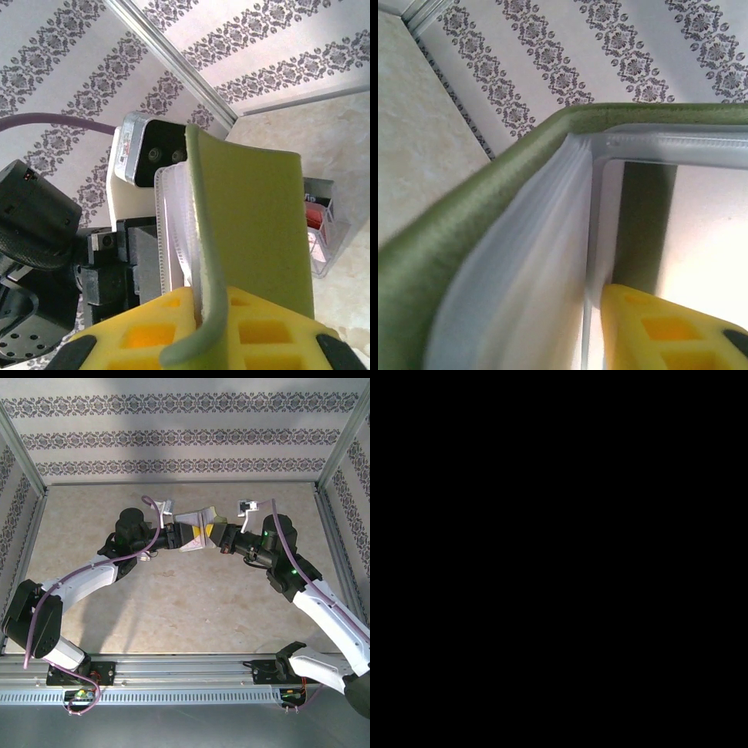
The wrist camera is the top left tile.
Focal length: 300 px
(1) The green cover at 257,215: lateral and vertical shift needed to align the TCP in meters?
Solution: Needs 0.019 meters right and 0.015 meters up to point at the green cover at 257,215.
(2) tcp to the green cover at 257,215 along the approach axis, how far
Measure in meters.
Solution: That'd be 0.028 meters.
